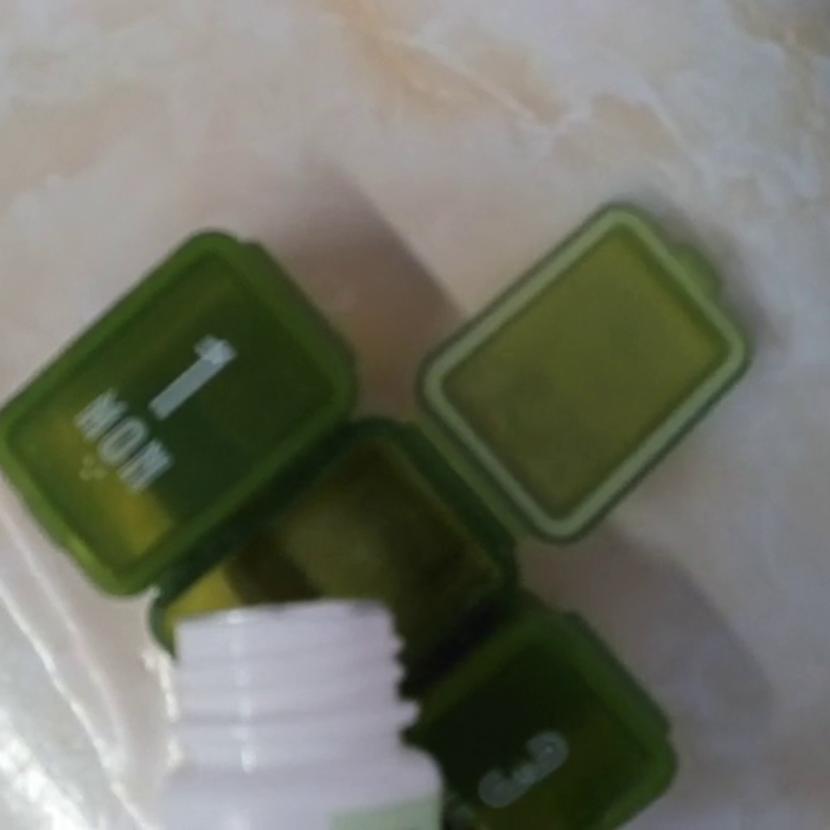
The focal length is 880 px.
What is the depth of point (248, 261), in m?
0.102
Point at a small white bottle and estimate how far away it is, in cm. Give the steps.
Location: (293, 713)
Opposite edges: (180, 715), (415, 715)
Apparent size = 415 - 180 = 235 px
Real size ~ 2.3 cm
Distance from the camera = focal length * real size / apparent size = 880 * 2.3 / 235 = 8.6 cm
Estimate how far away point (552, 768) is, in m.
0.097
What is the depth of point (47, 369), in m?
0.104
